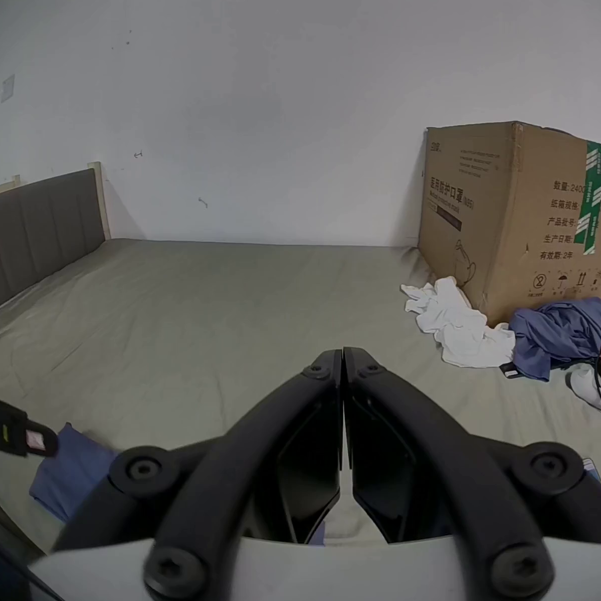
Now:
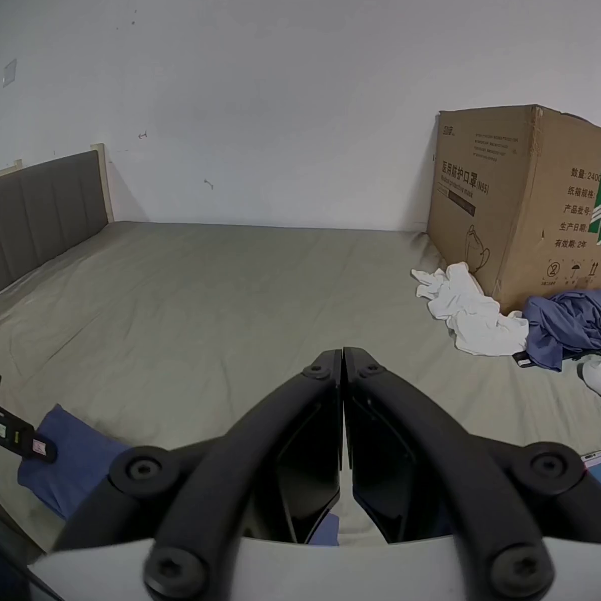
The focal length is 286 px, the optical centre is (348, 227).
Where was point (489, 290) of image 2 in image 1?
[476, 303]
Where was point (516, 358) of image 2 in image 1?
[503, 369]
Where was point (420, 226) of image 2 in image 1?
[411, 241]
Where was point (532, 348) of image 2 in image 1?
[519, 359]
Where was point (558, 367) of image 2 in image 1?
[546, 377]
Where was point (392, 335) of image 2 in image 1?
[380, 349]
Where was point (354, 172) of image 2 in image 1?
[344, 190]
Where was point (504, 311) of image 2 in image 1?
[491, 324]
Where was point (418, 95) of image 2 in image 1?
[406, 112]
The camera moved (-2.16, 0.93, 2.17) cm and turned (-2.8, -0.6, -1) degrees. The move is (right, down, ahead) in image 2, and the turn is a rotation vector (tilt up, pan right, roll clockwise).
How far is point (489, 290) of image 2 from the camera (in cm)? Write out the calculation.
In image 1: (476, 303)
Lens distortion: too large to triangulate
Depth by eye ~ 62.9 cm
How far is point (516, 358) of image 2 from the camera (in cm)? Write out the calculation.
In image 1: (503, 369)
Lens distortion: too large to triangulate
Depth by eye ~ 47.7 cm
